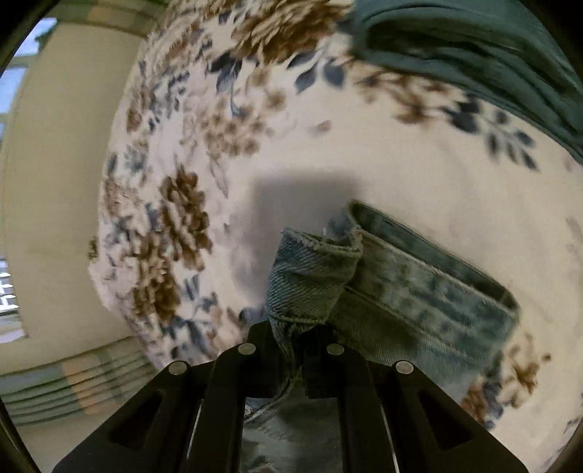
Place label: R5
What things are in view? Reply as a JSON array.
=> ["black gripper fingers", "denim garment", "folded dark fabric", "floral cloth", "striped fabric"]
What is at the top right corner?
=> It is a piece of folded dark blue-green fabric.
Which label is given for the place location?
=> R5
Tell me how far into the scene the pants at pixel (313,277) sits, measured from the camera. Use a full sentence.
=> The camera sees the pants at pixel (313,277) at a depth of 8.9 centimetres.
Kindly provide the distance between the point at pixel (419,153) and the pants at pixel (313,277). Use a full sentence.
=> The 3D distance between the point at pixel (419,153) and the pants at pixel (313,277) comes to 11.9 centimetres.
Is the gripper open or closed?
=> The gripper is closed on a pinch of fabric.
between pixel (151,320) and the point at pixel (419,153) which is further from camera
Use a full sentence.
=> From the camera's viewpoint, the farther of pixel (151,320) and the point at pixel (419,153) is pixel (151,320).
